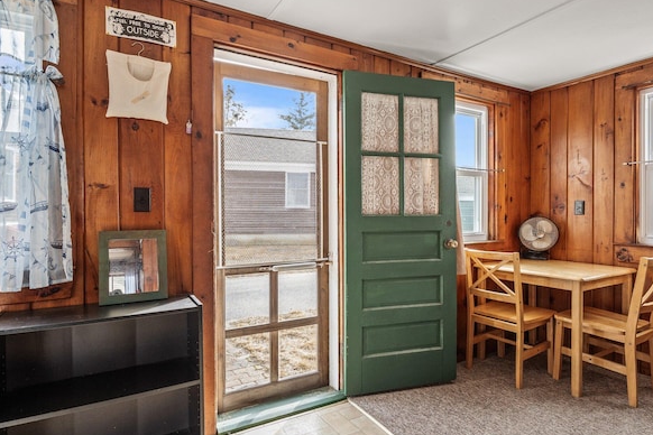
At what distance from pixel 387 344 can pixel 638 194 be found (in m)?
2.23

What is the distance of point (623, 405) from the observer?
7.79 ft

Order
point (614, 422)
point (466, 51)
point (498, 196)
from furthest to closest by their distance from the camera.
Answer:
point (498, 196), point (466, 51), point (614, 422)

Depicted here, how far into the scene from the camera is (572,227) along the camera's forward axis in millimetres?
3292

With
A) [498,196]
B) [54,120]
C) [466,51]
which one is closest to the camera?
[54,120]

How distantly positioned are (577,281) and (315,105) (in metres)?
2.04

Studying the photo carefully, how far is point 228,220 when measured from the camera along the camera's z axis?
7.35ft

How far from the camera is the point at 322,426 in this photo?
6.99 ft

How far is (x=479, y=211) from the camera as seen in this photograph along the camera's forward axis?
3.40 meters

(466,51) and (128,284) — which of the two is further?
(466,51)

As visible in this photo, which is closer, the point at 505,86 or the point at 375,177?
the point at 375,177

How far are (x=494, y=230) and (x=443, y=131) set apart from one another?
121 cm

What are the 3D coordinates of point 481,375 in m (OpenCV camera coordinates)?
(1.15, 1.16, 2.82)

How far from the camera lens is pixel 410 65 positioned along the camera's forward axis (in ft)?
9.31

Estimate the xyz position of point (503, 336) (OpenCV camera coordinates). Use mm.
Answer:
(1403, 951, 3047)

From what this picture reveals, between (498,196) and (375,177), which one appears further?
(498,196)

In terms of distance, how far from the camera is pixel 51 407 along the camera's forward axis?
1387mm

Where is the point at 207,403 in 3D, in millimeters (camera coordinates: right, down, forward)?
(-632, 982, 2002)

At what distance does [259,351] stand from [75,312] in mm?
1130

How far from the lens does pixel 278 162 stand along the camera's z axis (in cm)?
238

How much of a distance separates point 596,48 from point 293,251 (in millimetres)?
2468

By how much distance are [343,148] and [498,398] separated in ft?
6.19

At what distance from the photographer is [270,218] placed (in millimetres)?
2369
